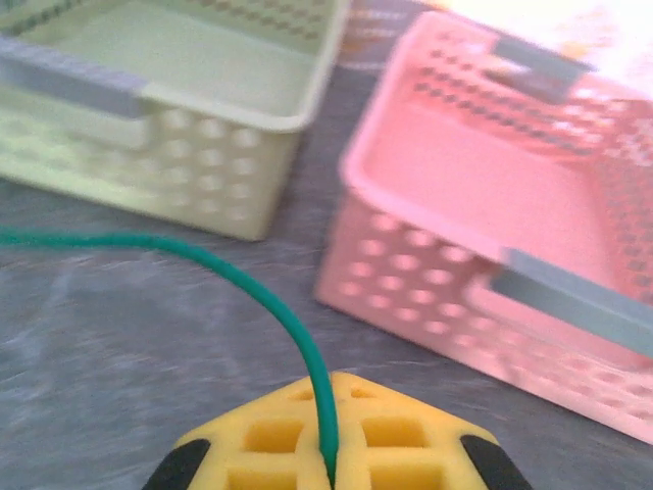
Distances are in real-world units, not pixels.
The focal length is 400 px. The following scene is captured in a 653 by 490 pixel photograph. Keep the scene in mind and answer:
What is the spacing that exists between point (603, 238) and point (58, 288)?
0.363 metres

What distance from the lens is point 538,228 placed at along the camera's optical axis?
11.88 inches

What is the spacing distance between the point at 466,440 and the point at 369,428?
17 millimetres

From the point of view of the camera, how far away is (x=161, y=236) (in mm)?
208

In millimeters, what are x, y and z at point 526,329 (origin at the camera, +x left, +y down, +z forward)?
(-86, 38, 174)

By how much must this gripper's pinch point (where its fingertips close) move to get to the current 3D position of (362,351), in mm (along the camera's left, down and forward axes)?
(-15, 18, 100)

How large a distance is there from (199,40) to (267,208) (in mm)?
249

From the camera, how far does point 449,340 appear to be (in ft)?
0.632

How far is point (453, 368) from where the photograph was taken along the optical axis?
20.2 centimetres

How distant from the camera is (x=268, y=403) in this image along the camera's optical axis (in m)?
0.076

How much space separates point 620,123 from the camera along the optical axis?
13.71 inches

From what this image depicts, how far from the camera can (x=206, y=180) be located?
187mm

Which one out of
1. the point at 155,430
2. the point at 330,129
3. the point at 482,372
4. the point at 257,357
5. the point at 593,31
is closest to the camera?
the point at 155,430

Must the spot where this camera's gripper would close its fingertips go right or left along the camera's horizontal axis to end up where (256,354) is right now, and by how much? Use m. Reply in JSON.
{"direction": "left", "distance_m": 0.034}

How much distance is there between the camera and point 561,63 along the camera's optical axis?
341 mm

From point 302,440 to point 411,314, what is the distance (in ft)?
0.424

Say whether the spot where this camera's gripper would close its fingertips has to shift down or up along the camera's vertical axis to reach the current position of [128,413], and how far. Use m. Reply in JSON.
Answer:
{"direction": "down", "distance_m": 0.030}

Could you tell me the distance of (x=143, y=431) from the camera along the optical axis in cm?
14.6

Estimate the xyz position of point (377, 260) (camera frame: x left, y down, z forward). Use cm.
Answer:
(-1.9, 0.8, 16.6)

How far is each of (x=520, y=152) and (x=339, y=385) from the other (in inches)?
14.50

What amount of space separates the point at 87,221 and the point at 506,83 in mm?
356

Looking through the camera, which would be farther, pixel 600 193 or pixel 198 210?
pixel 600 193

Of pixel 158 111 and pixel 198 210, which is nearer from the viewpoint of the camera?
pixel 158 111

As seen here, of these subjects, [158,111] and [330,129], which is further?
[330,129]

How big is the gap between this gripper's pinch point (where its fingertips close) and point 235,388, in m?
0.087

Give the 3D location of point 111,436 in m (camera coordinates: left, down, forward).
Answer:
(0.079, 0.070, 0.143)

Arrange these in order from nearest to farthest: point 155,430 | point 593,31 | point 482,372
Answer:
point 155,430 < point 482,372 < point 593,31
